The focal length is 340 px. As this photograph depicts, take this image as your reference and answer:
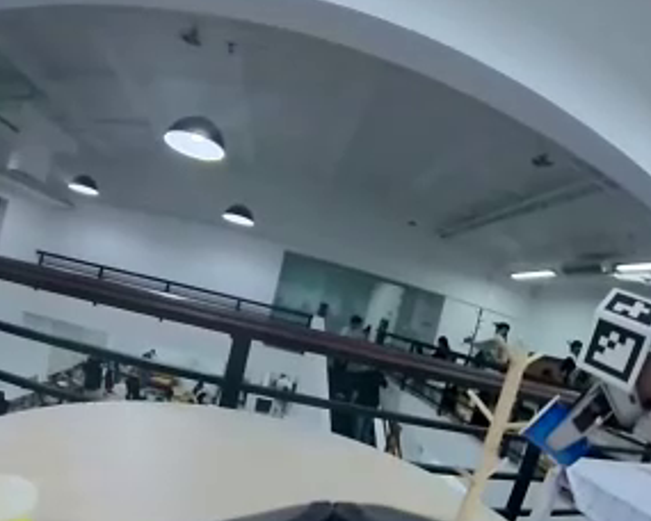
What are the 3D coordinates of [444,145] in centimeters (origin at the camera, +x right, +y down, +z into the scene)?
(146.1, -148.1, 422.4)

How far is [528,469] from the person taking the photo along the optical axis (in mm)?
1135

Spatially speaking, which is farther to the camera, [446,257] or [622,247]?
[446,257]

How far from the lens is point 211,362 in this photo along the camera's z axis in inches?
233.35

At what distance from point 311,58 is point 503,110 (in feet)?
8.171

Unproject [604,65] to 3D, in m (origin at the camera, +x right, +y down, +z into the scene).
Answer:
(1.359, -1.055, 1.396)

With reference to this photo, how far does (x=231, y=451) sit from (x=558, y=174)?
480.2 centimetres

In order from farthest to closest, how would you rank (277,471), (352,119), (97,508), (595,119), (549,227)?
(549,227) > (352,119) > (595,119) > (277,471) > (97,508)

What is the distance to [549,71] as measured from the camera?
51.53 inches

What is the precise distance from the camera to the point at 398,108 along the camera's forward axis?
380.3 centimetres

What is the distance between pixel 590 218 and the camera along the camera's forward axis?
14.329ft

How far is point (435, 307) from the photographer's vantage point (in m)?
6.319

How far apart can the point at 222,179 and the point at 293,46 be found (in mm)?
3128

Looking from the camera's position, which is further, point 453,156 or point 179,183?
point 179,183

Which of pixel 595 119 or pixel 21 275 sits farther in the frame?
pixel 595 119

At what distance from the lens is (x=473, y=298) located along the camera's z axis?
6.480 metres

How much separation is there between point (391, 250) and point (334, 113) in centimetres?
290.1

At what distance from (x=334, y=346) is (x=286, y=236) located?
16.767ft

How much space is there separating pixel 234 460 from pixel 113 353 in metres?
0.718

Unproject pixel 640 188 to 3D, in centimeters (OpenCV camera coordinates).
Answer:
(167.4, -47.4, 149.5)

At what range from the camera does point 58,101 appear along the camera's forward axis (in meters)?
4.400

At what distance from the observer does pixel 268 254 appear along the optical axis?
19.857ft

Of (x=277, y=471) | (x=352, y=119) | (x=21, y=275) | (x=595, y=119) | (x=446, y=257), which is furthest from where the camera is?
(x=446, y=257)
